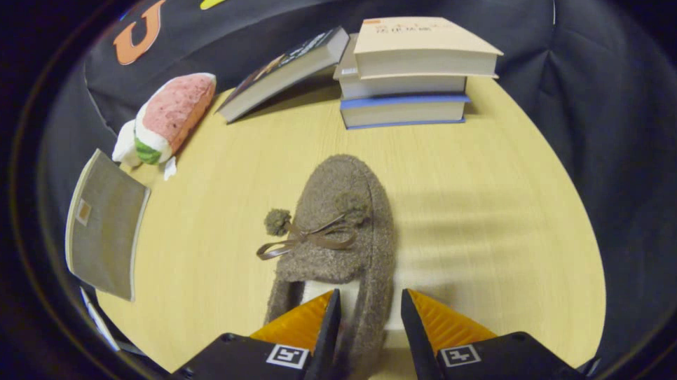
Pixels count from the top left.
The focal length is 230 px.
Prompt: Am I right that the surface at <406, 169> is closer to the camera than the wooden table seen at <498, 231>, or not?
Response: no

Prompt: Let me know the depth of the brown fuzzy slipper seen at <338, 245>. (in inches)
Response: 5.9 inches

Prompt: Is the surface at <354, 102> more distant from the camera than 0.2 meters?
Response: yes

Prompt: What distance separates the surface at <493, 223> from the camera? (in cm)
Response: 17.0 centimeters

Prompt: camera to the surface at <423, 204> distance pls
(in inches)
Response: 8.0 inches

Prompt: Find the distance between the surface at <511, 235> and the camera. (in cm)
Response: 15.8 centimeters

